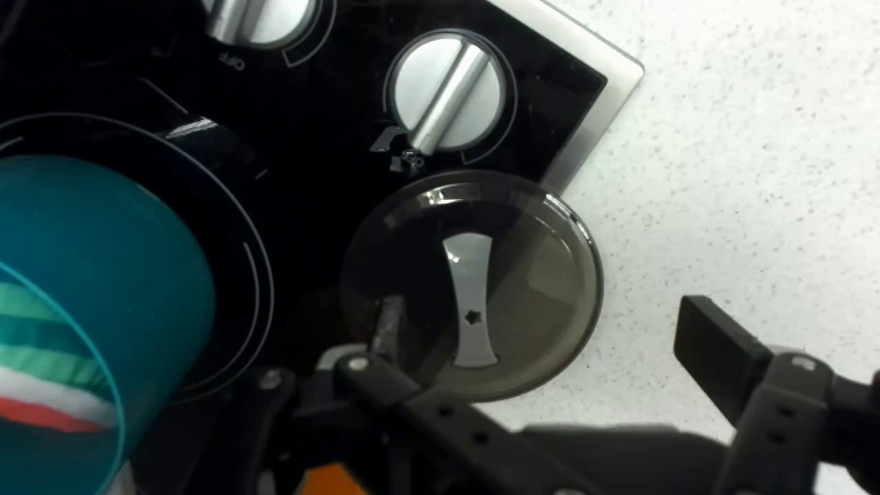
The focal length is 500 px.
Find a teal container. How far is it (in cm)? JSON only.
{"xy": [99, 248], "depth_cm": 15.3}
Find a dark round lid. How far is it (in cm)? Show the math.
Pixel: (471, 245)
Edge pixels: (379, 205), (575, 356)
Size in pixels = sqrt((575 - 379)^2 + (356 - 205)^2) = 247 px
Actual size ≈ 11.0 cm
Depth = focal length * actual size / size in pixels = 500 * 11.0 / 247 = 22.3 cm
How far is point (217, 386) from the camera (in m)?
0.25
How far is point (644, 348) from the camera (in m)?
0.24
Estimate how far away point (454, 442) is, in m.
0.08
